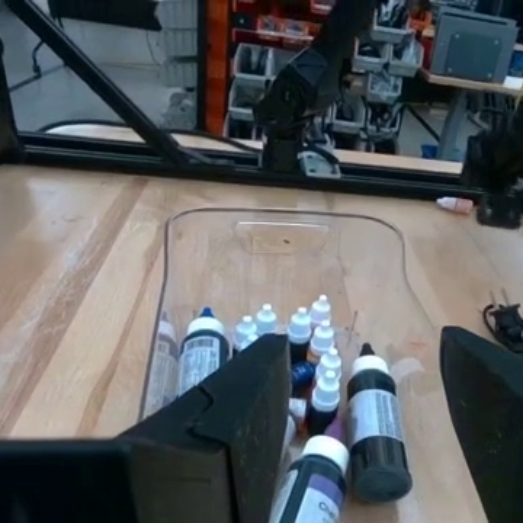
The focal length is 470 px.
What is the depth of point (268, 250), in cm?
49.7
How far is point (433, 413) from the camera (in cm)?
33.8
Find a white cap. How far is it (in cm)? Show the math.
Pixel: (324, 445)
Opposite edges: (307, 443), (347, 459)
Span in the image = sqrt((347 - 307)^2 + (459 - 443)^2) = 43 px
Real span ≈ 2.4 cm
Distance = focal length * real span / span in the image = 470 * 2.4 / 43 = 26.2 cm
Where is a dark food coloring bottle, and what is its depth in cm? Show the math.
Pixel: (382, 481)
Opposite edges: (350, 424), (399, 421)
Span in the image = sqrt((399 - 350)^2 + (424 - 421)^2) = 49 px
Real span ≈ 2.9 cm
Distance = focal length * real span / span in the image = 470 * 2.9 / 49 = 27.8 cm
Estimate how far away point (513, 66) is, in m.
2.277
